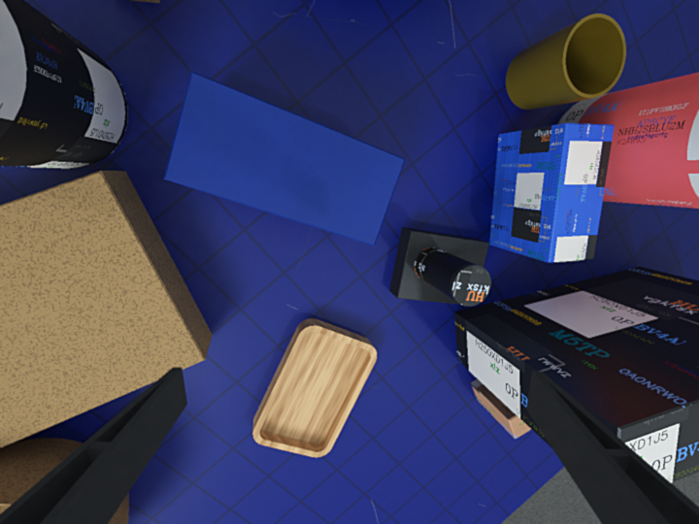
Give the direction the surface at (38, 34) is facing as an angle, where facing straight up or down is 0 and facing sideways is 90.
90°.
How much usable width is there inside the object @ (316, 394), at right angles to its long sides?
0.05 meters.
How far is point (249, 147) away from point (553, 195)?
0.17 meters.
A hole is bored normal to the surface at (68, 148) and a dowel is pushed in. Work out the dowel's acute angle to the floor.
0°.
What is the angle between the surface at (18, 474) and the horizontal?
84°.
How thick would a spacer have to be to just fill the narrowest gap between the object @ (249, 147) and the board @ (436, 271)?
0.04 meters.
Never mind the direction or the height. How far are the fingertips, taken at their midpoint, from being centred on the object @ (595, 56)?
0.21 meters.
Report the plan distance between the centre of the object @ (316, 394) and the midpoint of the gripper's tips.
0.09 meters.
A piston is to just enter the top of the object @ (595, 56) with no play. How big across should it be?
0.04 meters.
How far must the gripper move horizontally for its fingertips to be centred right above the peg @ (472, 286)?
0.09 meters.
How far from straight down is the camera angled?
19°.
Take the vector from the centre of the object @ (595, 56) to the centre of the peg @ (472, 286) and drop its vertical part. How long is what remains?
0.15 meters.
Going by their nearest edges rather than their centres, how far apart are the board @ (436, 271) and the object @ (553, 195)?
0.01 meters.
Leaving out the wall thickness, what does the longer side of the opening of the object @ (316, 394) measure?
0.09 meters.
